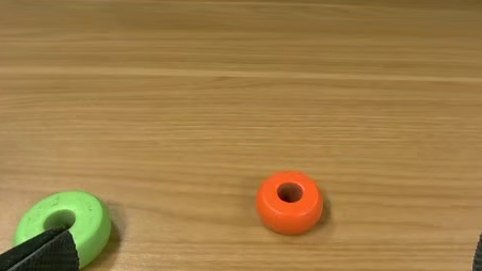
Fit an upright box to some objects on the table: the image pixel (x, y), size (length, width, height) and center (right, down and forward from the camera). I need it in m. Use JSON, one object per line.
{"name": "orange ring", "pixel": [289, 202], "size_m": [0.041, 0.037, 0.022], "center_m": [0.031, 0.047, 0.275]}

